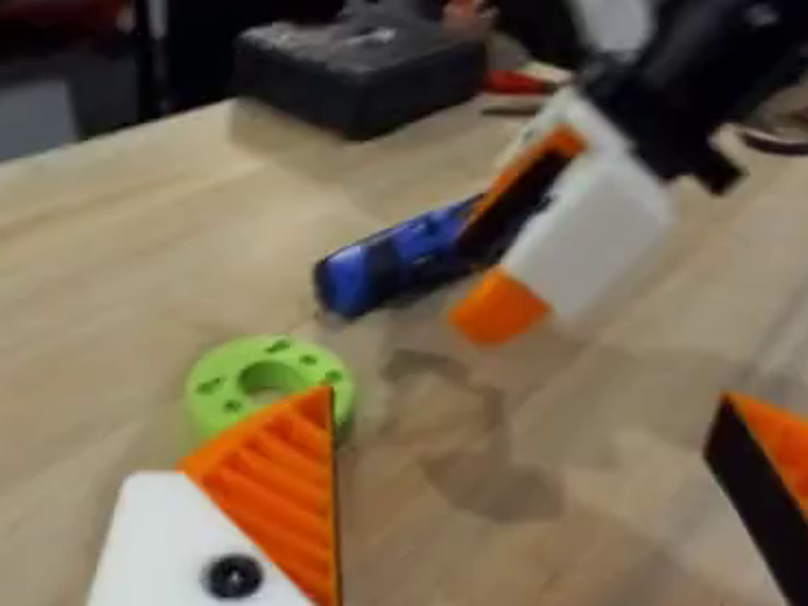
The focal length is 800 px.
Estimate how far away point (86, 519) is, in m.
0.36
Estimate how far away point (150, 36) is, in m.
2.67
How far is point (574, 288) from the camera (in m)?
0.31
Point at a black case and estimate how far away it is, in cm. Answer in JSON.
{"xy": [358, 73], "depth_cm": 71.5}
